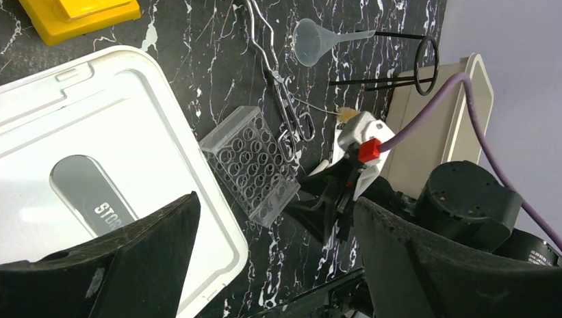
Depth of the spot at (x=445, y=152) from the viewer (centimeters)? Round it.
50 cm
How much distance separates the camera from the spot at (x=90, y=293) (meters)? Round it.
0.06 m
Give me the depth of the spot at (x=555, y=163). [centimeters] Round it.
63 cm
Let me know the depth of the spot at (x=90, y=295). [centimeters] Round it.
6 cm
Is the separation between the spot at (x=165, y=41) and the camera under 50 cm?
yes
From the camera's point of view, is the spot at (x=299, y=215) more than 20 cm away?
yes
